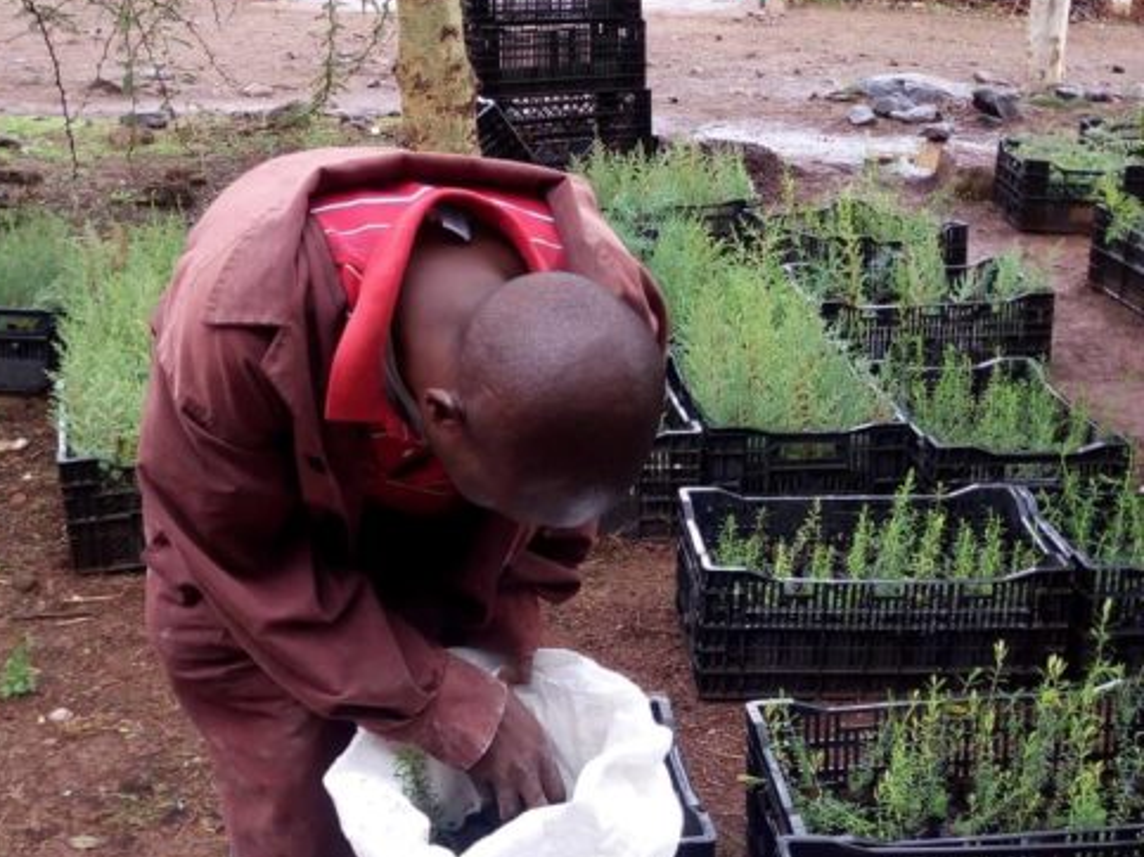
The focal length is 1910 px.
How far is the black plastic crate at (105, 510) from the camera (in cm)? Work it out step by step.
Endpoints: (61, 431), (72, 568)
Physical span ≈ 32.9 cm
Span in pixels = √((72 - 61)² + (568 - 431)²) = 137 px
Depth = focal length · physical span / span in pixels = 1910 · 32.9 / 137 = 458.7 cm
